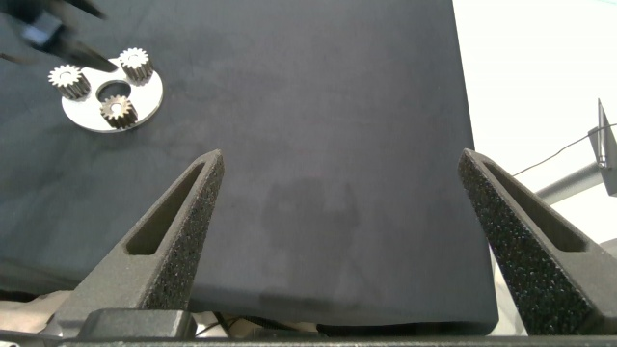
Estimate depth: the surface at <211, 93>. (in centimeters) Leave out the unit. 49.8
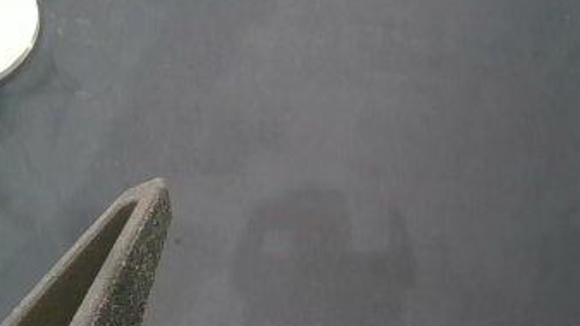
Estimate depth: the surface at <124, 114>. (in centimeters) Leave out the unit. 44.8
